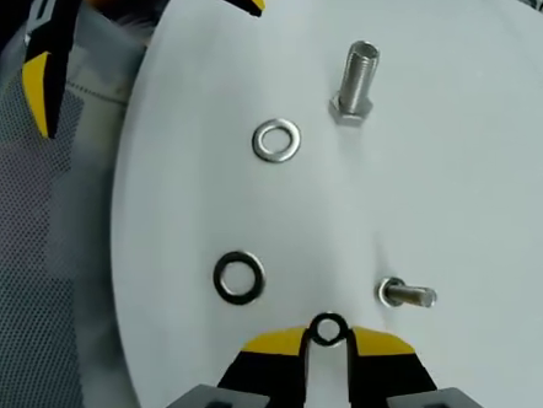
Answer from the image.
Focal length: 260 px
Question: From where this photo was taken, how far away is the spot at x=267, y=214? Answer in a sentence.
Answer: It's about 17.4 centimeters away.

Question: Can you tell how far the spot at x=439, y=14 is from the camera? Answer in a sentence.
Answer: I'd say 22.4 centimeters.

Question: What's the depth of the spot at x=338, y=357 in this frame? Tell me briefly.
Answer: Looks like 14.2 centimeters.

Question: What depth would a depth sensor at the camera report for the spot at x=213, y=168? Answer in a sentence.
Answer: That's 18.8 centimeters.

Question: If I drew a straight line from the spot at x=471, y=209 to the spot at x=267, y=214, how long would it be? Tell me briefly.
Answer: Roughly 15.4 centimeters.

